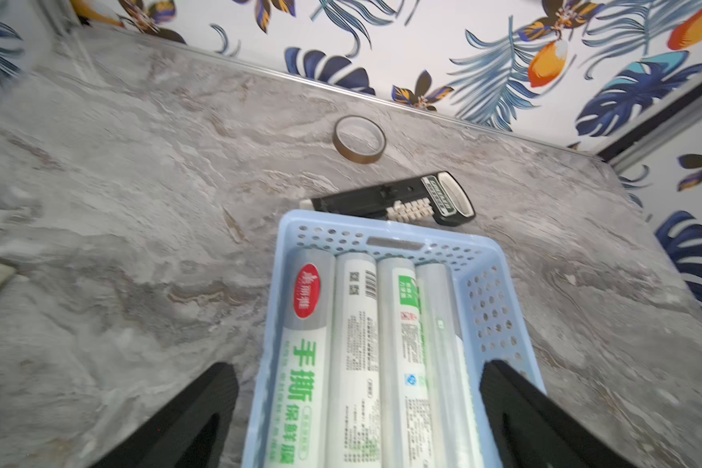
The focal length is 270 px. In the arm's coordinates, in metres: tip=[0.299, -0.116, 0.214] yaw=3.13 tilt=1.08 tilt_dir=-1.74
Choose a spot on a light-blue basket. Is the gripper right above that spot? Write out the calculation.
Light-blue basket: at (495, 333)
Spot straight below the gripper: (303, 404)
Offset right in the image ≈ 0.201 m
Offset up in the image ≈ 0.065 m
Image right, in the arm's axes = (cos(yaw), sin(yaw)) = (cos(3.13), sin(3.13)) = (-1.000, 0.012)
Image up, in the arm's axes = (-sin(yaw), cos(yaw)) = (-0.012, -1.000)
Move = offset right × image right + offset up × image up = 0.201 × (-1.000, 0.012) + 0.065 × (-0.012, -1.000) = (-0.202, -0.063) m
Goal = tip + move = (0.299, -0.116) + (-0.202, -0.063) = (0.097, -0.179) m
Length of the move = √((-0.202)² + (-0.063)²) = 0.212 m
Lined up (within 0.02 m)? 0.212 ≥ 0.02, so no
